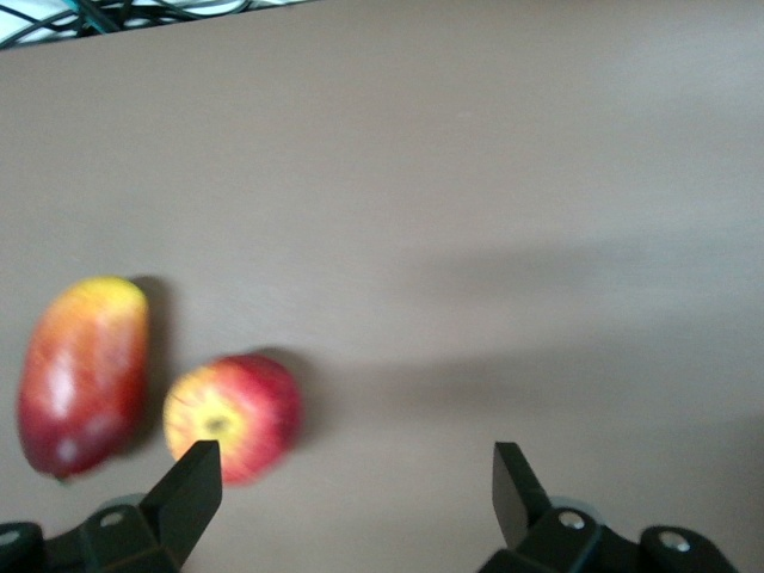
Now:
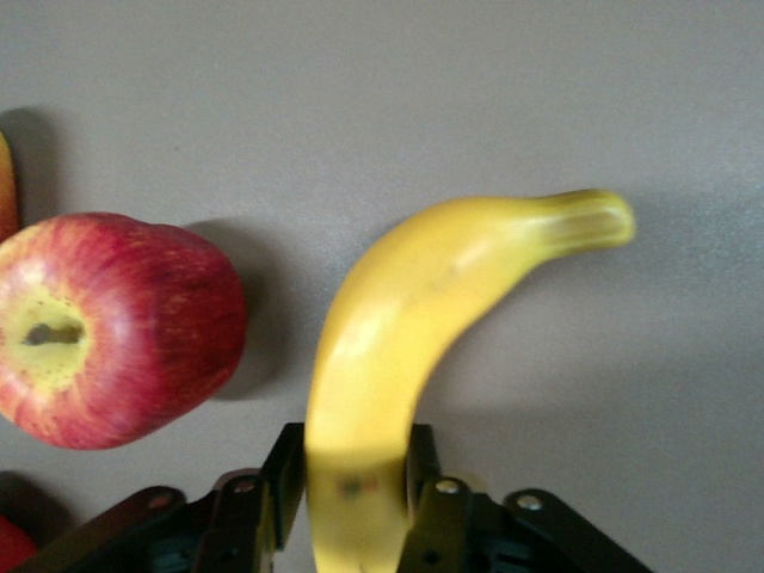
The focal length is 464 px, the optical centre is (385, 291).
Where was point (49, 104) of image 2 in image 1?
[163, 274]
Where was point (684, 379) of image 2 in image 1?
[534, 425]
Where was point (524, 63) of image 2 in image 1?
[447, 263]
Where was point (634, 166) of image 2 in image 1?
[503, 317]
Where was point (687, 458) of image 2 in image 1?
[537, 467]
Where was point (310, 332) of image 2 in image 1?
[333, 409]
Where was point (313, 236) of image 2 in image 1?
[334, 354]
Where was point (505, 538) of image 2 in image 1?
on the gripper
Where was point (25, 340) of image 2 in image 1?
[206, 429]
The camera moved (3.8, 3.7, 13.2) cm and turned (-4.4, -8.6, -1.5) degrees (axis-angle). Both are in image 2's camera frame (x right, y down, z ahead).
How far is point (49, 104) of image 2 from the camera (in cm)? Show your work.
In image 1: (163, 274)
Lens distortion: small
With the camera's turn undone = (163, 274) rotated by (4.4, 8.6, 1.5) degrees = (243, 235)
Disparity in x = 243 − 49 = 194 px
Pixels from centre = 243 − 385 = -142 px
Depth = (focal length × move right − pixels from centre × move ahead) ÷ disparity = (464 × 3.8 − (-142) × 13.2) ÷ 194 = (1763.2 − (-1874.4)) ÷ 194 = 3637.6 ÷ 194 = 18.8 cm
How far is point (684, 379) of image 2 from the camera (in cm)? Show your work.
In image 1: (534, 425)
Lens distortion: small
With the camera's turn undone = (534, 425) rotated by (4.4, 8.6, 1.5) degrees = (608, 399)
Disparity in x = 608 − 684 = -76 px
Pixels from centre = 608 − 385 = 223 px
Depth = (focal length × move right − pixels from centre × move ahead) ÷ disparity = (464 × 3.8 − 223 × 13.2) ÷ (-76) = (1763.2 − 2943.6) ÷ (-76) = -1180.4 ÷ (-76) = 15.5 cm
